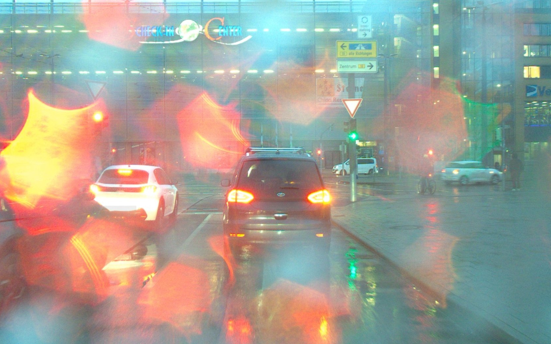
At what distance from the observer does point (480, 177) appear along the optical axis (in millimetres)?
34053

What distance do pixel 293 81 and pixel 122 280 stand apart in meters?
11.9

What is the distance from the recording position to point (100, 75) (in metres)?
20.1

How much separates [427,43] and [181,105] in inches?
2302

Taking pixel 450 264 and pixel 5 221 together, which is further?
pixel 450 264

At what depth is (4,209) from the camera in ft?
15.7

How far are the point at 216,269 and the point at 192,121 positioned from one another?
69.2 meters

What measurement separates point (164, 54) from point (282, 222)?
71427 millimetres

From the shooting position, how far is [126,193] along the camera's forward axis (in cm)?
1205

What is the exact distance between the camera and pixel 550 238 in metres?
9.67

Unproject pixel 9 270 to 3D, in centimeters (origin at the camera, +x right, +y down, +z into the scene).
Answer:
(-218, 77, 439)

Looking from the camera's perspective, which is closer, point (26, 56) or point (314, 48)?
point (314, 48)

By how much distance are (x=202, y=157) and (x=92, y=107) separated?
2216 inches

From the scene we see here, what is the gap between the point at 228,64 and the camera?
75605 millimetres

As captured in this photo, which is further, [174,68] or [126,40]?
[174,68]

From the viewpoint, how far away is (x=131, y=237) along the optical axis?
474 inches

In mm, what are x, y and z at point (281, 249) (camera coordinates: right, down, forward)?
(96, 1141, 8211)

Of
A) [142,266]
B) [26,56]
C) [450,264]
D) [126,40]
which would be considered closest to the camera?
[450,264]

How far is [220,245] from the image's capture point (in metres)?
8.11

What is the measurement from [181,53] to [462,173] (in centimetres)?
5143

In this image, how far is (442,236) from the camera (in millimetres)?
10548

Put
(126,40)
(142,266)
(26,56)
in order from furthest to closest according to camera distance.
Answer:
(26,56) → (126,40) → (142,266)

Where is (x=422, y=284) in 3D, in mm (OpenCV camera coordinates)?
(1992, 1456, 7223)
